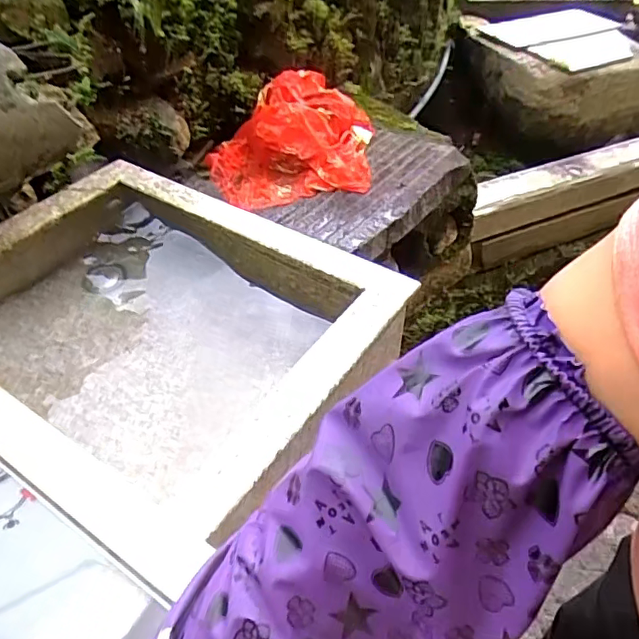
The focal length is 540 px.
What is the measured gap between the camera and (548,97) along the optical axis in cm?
155.8

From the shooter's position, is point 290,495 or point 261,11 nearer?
point 290,495

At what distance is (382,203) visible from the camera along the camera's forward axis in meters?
1.07

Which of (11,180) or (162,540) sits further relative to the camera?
(11,180)

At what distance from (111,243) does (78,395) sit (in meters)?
0.27

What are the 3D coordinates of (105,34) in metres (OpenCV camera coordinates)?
(-0.356, -0.472, 0.893)

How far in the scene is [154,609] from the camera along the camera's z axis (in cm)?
42.7

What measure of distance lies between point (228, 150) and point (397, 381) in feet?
3.29

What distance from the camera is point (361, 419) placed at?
246 mm

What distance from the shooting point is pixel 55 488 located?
0.49 meters

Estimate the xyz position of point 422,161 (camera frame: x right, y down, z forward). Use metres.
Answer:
(0.223, -0.341, 1.163)

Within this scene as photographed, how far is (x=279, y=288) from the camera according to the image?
830mm

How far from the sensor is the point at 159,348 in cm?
76.8

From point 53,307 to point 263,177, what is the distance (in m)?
0.51

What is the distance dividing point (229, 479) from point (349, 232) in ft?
1.97

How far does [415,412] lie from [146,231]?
0.74 meters

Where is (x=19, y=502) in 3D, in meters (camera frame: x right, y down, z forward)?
(-0.268, 0.163, 0.481)

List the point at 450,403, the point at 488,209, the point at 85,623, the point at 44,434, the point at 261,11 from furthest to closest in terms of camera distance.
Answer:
the point at 488,209 → the point at 261,11 → the point at 44,434 → the point at 85,623 → the point at 450,403

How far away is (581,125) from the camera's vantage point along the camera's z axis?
5.433ft

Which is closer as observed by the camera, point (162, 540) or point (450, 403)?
point (450, 403)

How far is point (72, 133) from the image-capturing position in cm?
67.8

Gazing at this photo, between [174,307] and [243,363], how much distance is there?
14.3 centimetres

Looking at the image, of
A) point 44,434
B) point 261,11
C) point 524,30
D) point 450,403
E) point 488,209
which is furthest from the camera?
point 524,30
